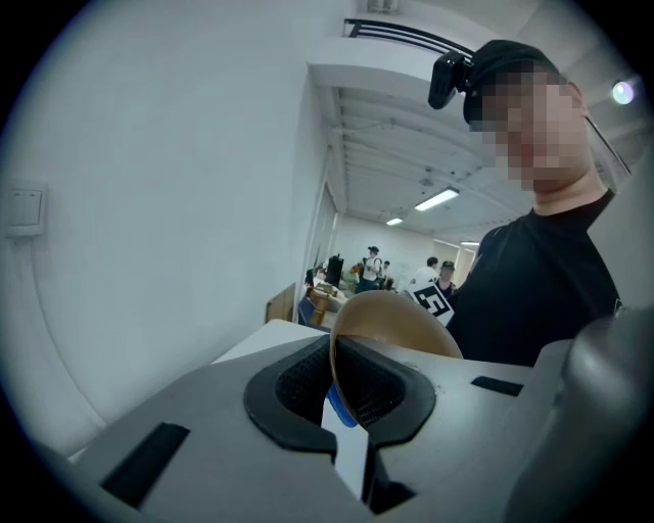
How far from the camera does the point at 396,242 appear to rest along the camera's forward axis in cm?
483.4

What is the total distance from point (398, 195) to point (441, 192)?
1.177 meters

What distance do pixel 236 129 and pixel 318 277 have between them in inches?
139.18

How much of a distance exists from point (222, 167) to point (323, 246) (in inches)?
139.53

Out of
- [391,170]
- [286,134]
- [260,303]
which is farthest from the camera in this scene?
[391,170]

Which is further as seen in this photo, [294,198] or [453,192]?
[453,192]

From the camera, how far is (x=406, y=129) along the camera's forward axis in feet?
4.213

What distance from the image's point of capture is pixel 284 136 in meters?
0.739

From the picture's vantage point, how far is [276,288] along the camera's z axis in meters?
1.203

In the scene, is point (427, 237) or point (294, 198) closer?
point (294, 198)

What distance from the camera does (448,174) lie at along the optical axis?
1766 millimetres

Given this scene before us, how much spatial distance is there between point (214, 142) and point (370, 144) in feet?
6.525

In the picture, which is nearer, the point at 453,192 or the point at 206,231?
the point at 206,231

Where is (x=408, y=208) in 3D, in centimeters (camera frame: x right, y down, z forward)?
(191.9, -127.4, 350.8)

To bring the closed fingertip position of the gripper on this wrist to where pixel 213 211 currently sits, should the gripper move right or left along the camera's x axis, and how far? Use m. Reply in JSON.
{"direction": "left", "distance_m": 0.427}

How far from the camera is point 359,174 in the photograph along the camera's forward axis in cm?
259.7

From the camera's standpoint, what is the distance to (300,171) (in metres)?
1.127

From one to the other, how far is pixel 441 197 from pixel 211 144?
2.805m

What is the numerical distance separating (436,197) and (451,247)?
143.76 inches

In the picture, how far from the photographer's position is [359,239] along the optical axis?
493.2cm

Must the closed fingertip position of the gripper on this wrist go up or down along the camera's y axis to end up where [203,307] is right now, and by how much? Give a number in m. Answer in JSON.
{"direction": "down", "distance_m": 0.134}

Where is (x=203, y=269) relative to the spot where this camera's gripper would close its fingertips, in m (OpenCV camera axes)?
(-0.473, -0.020, 0.365)

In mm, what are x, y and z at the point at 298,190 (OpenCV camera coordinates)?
(-262, -575, 1199)

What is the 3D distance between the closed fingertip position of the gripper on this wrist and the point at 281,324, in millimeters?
805

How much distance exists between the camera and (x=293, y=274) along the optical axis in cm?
158.0

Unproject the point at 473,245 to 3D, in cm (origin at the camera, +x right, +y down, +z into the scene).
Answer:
(511.1, -52.0, 437.8)

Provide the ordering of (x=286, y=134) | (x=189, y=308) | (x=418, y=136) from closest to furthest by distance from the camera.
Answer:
(x=189, y=308)
(x=286, y=134)
(x=418, y=136)
